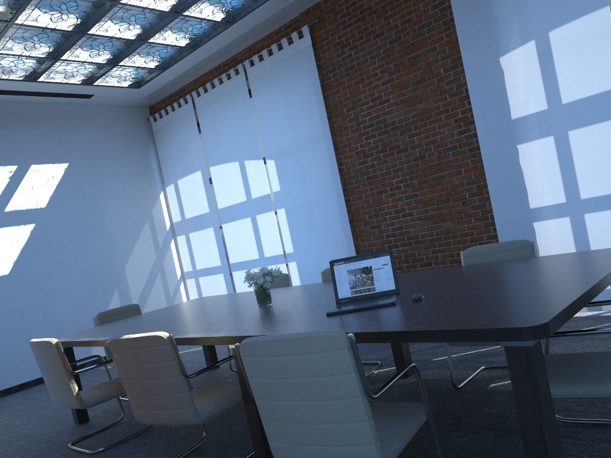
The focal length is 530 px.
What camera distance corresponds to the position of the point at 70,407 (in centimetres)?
397

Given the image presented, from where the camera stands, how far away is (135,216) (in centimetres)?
872

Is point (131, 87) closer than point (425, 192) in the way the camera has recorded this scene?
No

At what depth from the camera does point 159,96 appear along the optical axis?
8730 mm

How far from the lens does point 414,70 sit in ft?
18.8

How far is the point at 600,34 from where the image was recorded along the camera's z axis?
4453 mm

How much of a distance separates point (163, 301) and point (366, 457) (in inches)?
291

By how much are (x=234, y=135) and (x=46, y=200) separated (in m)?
2.92

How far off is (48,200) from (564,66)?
686cm

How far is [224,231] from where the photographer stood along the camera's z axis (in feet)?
27.0

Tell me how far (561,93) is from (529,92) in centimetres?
28

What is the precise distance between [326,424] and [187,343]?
1.48 meters

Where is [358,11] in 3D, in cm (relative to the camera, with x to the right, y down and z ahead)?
(61, -275, 607)

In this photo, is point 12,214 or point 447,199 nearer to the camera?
point 447,199

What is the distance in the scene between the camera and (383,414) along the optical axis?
2.41 metres

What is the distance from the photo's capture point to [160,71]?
25.1 feet

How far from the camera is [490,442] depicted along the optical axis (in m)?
2.80

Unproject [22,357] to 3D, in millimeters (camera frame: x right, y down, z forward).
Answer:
(-3867, 1471, 7237)

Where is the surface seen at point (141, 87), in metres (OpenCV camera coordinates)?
(-2.52, -2.50, 8.14)

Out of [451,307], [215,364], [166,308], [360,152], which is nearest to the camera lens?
[451,307]

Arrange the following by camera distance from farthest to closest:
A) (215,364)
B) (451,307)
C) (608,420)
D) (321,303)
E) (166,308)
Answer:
(166,308)
(321,303)
(215,364)
(608,420)
(451,307)

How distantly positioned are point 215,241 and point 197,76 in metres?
2.57

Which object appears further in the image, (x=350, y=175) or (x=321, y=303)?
(x=350, y=175)
